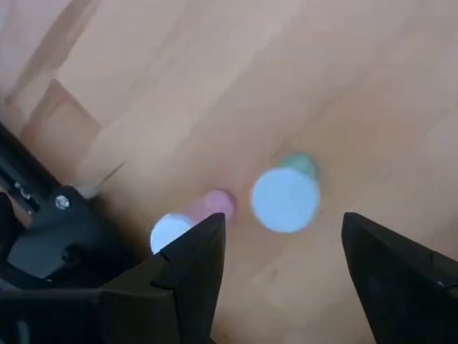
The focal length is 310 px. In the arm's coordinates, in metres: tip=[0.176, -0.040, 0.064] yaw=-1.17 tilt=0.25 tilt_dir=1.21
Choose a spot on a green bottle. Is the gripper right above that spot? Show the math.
Green bottle: pixel (286, 195)
Going straight down, the gripper lands at: (286, 213)
Offset right in the picture ≈ 0.000 m
Offset up in the picture ≈ 0.008 m
Picture right, in the arm's axes = (cos(yaw), sin(yaw)) = (cos(-1.17), sin(-1.17)) = (0.390, -0.921)
Picture up, in the arm's axes = (-sin(yaw), cos(yaw)) = (0.921, 0.390)
Move = offset right * picture right + offset up * picture up = 0.000 * (0.390, -0.921) + 0.008 * (0.921, 0.390) = (0.007, 0.003) m
Target = tip + move = (0.176, -0.040) + (0.007, 0.003) = (0.183, -0.037) m
Distance to move = sqrt(0.007^2 + 0.003^2) = 0.008 m
Lined up (within 0.02 m)? 0.008 < 0.02, so yes
